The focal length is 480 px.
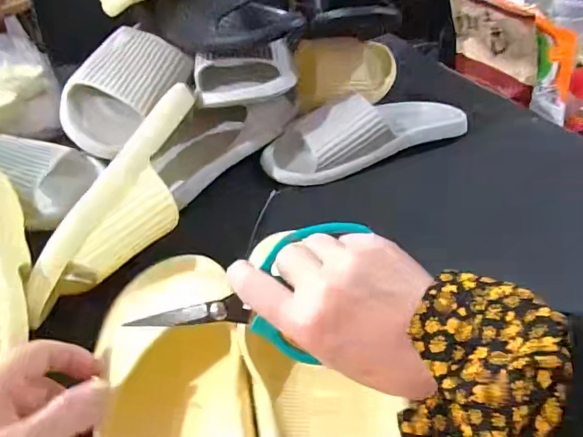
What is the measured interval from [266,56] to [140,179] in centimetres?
21.8

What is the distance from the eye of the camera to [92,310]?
0.427 meters

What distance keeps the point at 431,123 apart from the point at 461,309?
0.407 m

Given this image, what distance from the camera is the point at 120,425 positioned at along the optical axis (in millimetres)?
298

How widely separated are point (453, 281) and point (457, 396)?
59 mm

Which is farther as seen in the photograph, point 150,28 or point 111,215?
point 150,28

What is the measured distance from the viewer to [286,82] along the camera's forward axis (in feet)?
1.723

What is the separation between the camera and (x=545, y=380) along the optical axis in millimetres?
201

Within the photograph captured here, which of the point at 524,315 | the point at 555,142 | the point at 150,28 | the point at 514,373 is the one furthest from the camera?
the point at 555,142

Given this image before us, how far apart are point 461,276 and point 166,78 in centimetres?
40.6

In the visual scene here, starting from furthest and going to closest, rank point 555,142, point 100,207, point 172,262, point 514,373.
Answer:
point 555,142, point 172,262, point 100,207, point 514,373

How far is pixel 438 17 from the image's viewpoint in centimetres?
101.9

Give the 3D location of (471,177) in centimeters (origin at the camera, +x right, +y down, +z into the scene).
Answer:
(25.5, -5.8, 66.5)

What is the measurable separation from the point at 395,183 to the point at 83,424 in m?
0.520

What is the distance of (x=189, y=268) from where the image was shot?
405 mm

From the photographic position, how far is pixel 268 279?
0.859ft

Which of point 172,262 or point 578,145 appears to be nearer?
point 172,262

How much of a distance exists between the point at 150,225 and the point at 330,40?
1.219ft

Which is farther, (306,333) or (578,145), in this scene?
(578,145)

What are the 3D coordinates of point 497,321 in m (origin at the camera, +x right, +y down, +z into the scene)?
(0.099, 0.049, 0.227)

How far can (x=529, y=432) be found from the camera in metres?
0.208

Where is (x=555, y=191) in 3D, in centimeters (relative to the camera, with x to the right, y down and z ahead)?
(34.4, -3.6, 61.1)

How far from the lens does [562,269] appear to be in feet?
1.951
